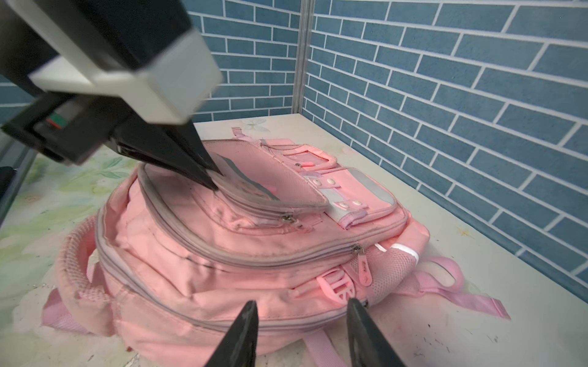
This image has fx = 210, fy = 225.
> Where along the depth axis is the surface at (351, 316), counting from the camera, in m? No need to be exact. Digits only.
0.08
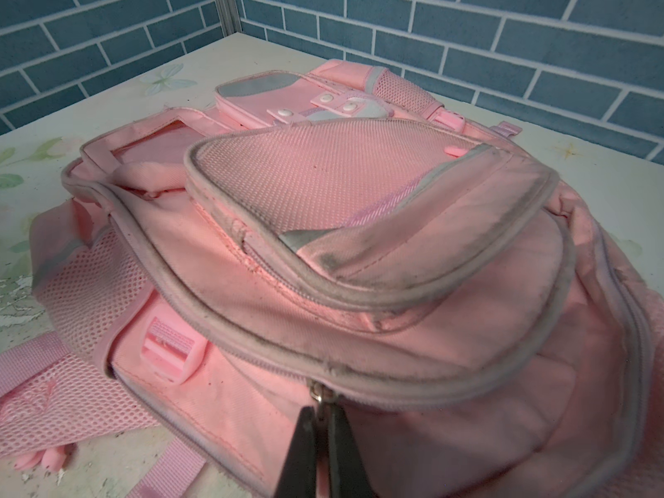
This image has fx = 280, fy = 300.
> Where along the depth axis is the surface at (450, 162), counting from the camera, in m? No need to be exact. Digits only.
0.18
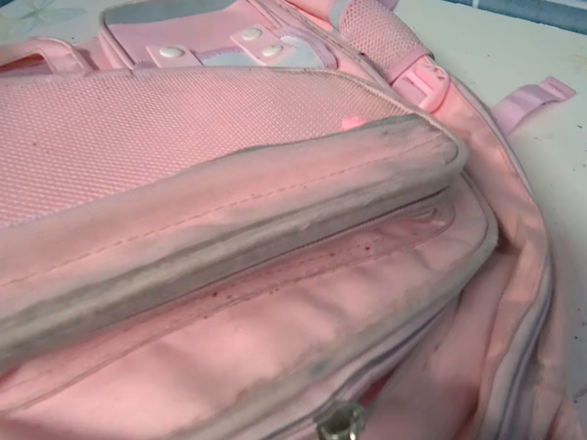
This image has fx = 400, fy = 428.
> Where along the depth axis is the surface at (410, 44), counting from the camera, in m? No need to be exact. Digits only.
0.33
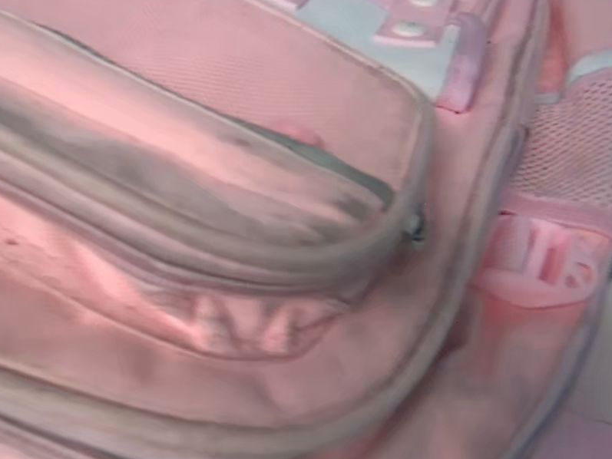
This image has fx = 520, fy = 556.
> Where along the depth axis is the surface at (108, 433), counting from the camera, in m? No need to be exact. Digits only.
0.08
